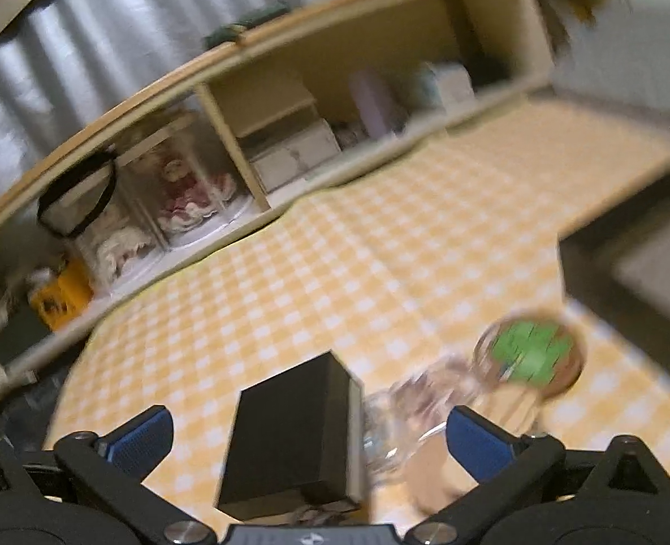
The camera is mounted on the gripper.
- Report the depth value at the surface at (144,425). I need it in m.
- 0.110 m
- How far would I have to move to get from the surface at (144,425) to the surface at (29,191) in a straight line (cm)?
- 63.9 cm
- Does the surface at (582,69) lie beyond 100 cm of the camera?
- Nope
